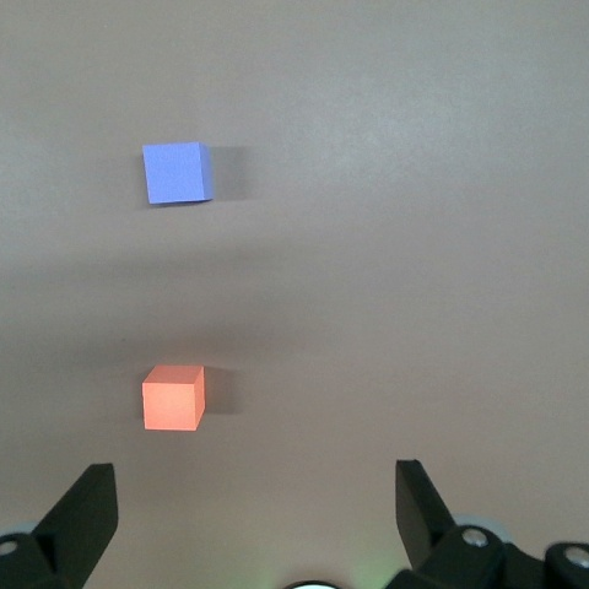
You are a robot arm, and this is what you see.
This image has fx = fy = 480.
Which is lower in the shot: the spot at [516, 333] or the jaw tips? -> The jaw tips.
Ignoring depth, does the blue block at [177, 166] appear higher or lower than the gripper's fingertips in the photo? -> Higher.
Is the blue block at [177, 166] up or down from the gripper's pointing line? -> Up.
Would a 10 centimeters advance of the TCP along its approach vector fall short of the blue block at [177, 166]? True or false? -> True.
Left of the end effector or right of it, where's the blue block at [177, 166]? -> left
